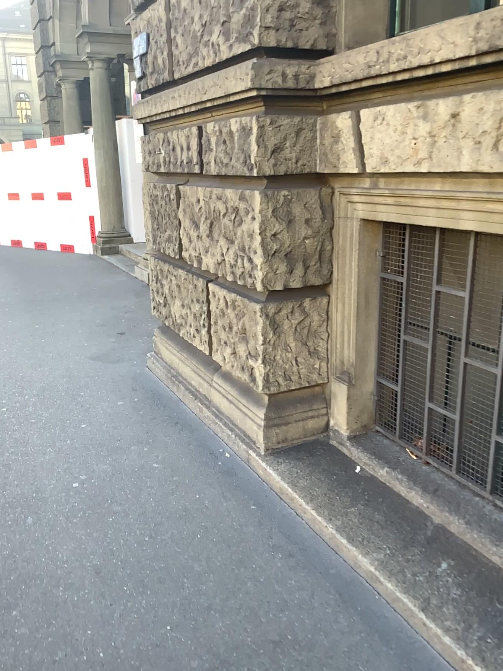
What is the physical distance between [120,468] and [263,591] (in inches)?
45.8

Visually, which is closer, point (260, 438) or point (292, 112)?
point (292, 112)

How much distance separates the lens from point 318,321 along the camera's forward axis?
9.45ft

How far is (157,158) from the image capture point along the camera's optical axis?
3732 mm

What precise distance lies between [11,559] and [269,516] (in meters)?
1.04

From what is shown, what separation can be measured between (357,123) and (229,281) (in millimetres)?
1021

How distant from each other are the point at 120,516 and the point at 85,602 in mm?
519

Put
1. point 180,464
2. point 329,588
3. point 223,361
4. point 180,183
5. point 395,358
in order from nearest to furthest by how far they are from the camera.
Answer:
1. point 329,588
2. point 395,358
3. point 180,464
4. point 223,361
5. point 180,183

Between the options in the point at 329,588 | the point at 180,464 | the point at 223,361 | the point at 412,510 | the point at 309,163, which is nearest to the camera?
the point at 329,588

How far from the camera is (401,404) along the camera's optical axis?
9.23ft

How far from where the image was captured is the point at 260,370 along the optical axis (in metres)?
2.87

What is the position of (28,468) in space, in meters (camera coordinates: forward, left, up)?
(3.11, 1.14, -0.68)

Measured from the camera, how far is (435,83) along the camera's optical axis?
210 centimetres

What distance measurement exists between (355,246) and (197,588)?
1545mm

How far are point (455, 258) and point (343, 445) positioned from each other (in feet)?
3.42

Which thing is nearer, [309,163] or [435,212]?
[435,212]

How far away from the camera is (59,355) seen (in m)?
4.83

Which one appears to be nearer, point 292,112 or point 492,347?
point 492,347

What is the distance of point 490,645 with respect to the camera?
1.78 meters

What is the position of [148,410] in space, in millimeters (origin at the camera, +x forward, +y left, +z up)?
(3736, 631, -460)

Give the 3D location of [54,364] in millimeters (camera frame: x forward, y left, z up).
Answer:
(4644, 1514, -222)

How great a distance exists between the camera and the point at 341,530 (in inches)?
92.4

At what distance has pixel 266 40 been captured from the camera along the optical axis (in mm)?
2517
